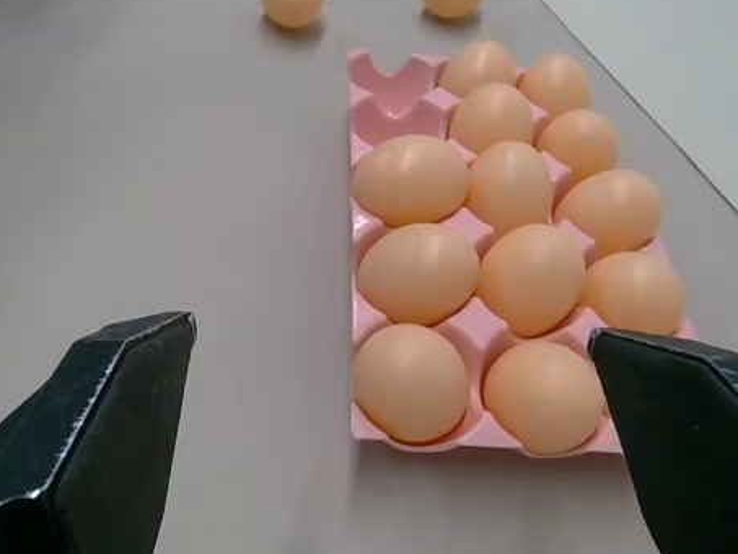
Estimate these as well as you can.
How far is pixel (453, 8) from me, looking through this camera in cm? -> Roughly 43.5 cm from the viewpoint.
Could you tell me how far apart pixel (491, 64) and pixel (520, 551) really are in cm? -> Roughly 24.4 cm.
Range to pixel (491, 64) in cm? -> About 34.7 cm.
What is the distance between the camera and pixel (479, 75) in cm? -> Estimated at 34.5 cm.
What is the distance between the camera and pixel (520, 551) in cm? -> 22.1 cm.
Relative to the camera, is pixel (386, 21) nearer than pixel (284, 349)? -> no
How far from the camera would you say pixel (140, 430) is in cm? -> 7.5 cm from the camera.
